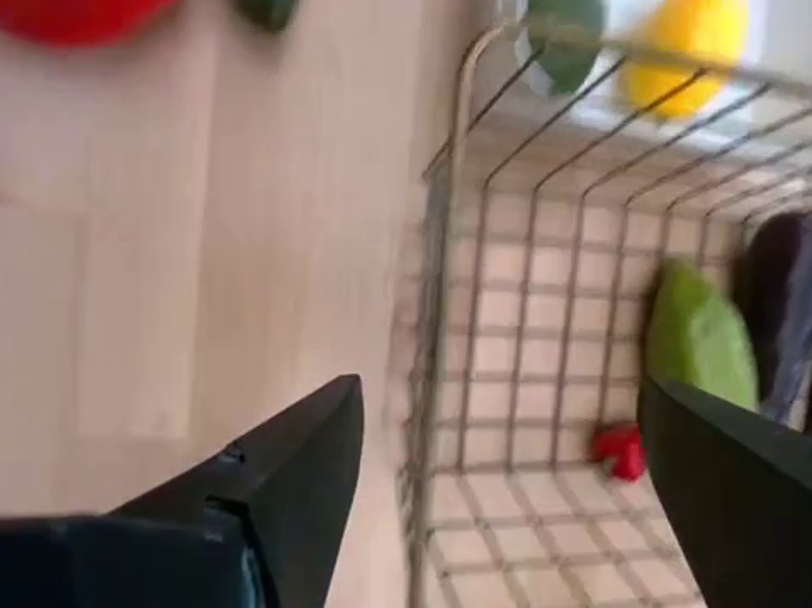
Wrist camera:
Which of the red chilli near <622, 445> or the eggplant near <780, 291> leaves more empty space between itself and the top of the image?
the red chilli
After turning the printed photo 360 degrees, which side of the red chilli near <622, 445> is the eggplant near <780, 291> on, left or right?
right
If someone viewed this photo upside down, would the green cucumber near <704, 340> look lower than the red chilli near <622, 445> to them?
yes
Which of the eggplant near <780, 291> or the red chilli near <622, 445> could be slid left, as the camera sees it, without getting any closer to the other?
the red chilli
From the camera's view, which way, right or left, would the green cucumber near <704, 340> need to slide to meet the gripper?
left
